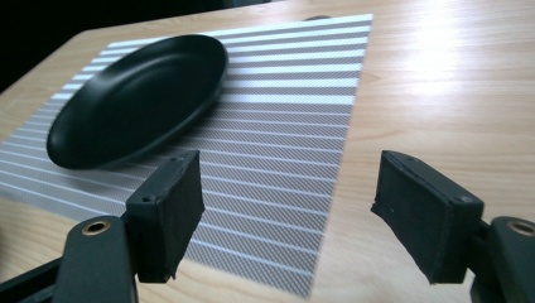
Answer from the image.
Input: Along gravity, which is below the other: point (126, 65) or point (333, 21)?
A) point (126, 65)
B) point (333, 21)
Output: B
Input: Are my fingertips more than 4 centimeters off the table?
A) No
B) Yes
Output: B
